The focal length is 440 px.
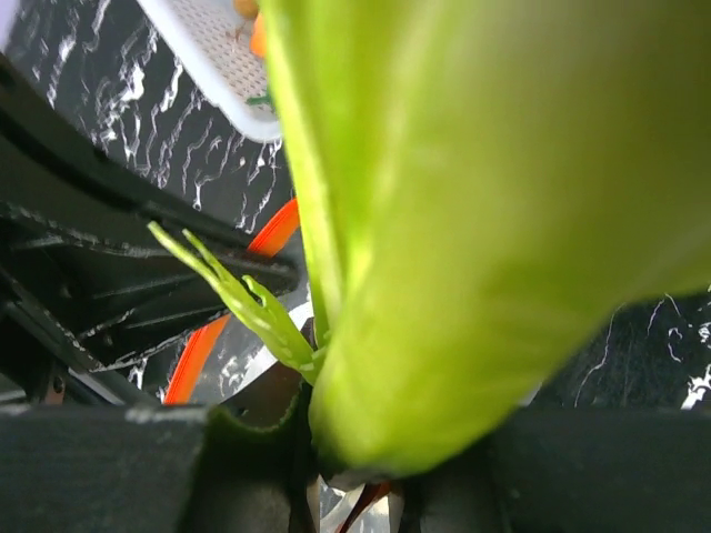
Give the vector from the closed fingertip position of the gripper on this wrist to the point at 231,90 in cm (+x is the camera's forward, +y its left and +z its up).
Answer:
(16.8, 9.2, 15.2)

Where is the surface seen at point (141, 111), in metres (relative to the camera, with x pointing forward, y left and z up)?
(0.471, 0.238, 0.175)

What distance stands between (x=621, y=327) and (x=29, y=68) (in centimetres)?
70.4

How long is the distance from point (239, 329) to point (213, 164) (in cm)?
16.6

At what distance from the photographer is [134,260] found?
0.470 ft

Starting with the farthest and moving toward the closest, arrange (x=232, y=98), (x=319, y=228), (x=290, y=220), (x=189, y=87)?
(x=189, y=87) → (x=232, y=98) → (x=290, y=220) → (x=319, y=228)

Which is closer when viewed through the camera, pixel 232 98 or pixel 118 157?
pixel 232 98

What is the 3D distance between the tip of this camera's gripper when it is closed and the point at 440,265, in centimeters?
9.7

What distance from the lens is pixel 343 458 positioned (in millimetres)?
76

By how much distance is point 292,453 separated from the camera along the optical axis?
0.073m

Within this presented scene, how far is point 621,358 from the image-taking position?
310mm

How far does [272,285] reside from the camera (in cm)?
17.6

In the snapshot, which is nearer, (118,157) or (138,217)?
(138,217)

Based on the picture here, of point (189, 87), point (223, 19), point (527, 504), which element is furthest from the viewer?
point (189, 87)

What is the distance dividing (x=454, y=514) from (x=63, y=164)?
0.450 feet

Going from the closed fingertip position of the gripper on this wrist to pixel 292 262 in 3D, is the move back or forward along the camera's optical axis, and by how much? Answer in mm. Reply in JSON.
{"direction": "forward", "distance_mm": 29}

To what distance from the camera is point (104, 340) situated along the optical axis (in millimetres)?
158

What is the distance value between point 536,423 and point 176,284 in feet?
0.483

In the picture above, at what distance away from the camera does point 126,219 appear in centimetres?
13.5

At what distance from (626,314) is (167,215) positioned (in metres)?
0.308

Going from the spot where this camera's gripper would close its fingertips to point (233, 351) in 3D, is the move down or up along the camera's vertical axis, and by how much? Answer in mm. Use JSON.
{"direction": "down", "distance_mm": 57}

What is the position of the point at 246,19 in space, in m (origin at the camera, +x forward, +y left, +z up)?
(0.408, 0.108, 0.239)

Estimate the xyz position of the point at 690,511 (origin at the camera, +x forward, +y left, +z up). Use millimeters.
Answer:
(29, -22, -16)

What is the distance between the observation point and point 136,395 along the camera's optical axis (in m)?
0.453

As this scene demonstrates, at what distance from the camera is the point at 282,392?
0.084 m

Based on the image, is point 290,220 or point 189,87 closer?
point 290,220

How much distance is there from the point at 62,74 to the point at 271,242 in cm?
52.3
